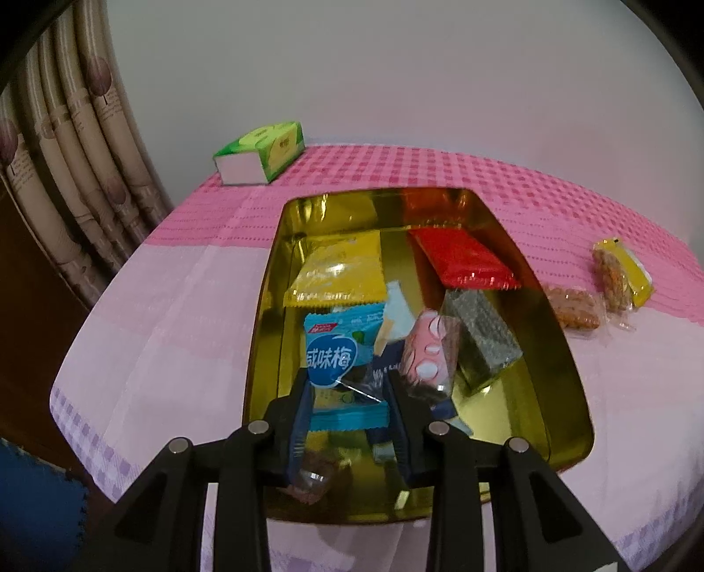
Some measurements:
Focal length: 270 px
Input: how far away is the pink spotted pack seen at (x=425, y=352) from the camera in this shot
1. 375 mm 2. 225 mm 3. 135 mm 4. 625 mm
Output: 3
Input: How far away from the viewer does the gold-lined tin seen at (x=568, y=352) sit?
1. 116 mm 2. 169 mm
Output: 1
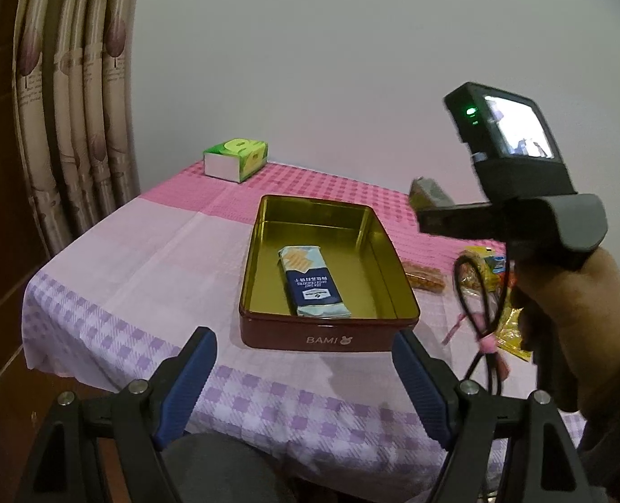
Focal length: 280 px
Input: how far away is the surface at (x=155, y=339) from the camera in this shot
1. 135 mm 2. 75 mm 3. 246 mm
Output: 3
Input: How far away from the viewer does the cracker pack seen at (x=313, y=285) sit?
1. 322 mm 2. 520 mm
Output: 1
